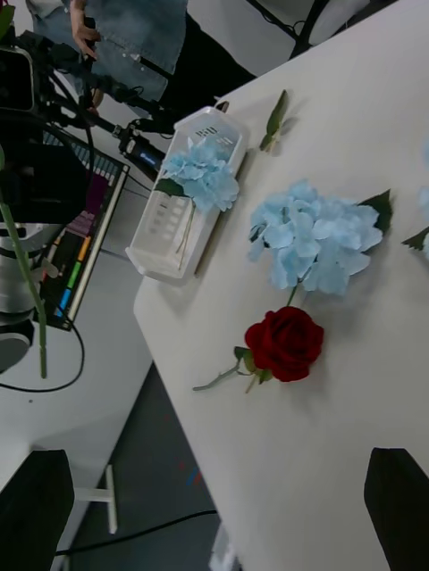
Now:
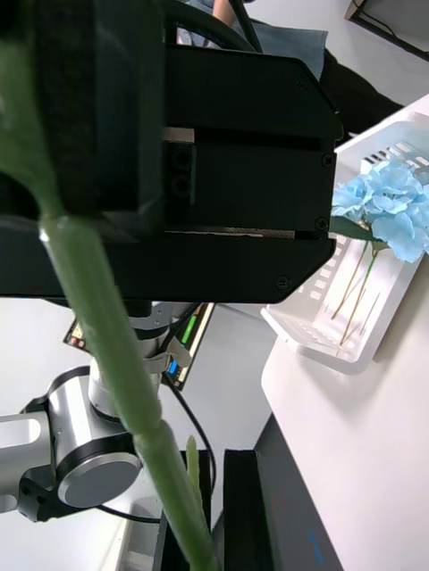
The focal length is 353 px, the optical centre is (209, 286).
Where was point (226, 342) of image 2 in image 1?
[111, 286]
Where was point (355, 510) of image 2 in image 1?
[180, 367]
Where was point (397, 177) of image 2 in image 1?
[201, 154]
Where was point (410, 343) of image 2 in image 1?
[213, 263]
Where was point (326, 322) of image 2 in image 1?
[173, 255]
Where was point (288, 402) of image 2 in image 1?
[149, 317]
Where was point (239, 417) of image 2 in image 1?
[128, 354]
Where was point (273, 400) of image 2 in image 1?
[141, 318]
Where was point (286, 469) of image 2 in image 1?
hidden
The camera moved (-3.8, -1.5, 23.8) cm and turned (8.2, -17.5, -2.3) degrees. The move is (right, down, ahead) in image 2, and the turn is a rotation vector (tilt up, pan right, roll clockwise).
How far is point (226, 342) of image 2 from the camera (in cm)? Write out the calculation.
Same point in image 1: (111, 286)
Lens distortion: small
Corrected for the turn = (111, 286) rotated by (-8.2, 17.5, 2.3) degrees = (220, 335)
Disparity in y = 335 − 342 = -7 px, too small to triangulate
Estimated depth ≈ 248.4 cm
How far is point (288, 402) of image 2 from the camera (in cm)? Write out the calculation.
Same point in image 1: (149, 317)
Lens distortion: small
Corrected for the turn = (149, 317) rotated by (-8.2, 17.5, 2.3) degrees = (255, 369)
Disparity in x = 255 − 288 = -33 px
Pixels from centre = 255 − 209 = 46 px
Depth = (focal length × move right − pixels from centre × move ahead) / disparity = (353 × (-3.8) − 46 × 23.8) / (-33) = (-1341.4 − 1094.8) / (-33) = -2436.2 / (-33) = 73.8 cm
